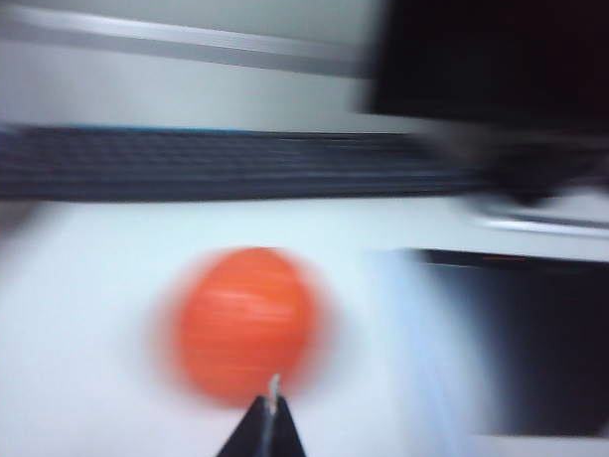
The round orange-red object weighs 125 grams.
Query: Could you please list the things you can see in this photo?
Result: I can see a dark keyboard, a round orange-red object, a flat dark rectangular object, part of a black screen-like object on a stand, a white surface and a dark pointed tip at the bottom edge.
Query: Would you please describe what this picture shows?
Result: The picture is a blurry view of a white tabletop with a round orange-red object in front of a dark keyboard, a flat dark rectangle and part of a black screen-like object to the right, and a dark pointed tip at the bottom edge.
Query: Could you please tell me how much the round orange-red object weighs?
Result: The round orange-red object weighs 125 grams.
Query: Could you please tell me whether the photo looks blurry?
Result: Yes, the photo looks blurry.
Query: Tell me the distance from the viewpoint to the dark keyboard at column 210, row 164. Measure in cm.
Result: Estimated at 40.1 cm.
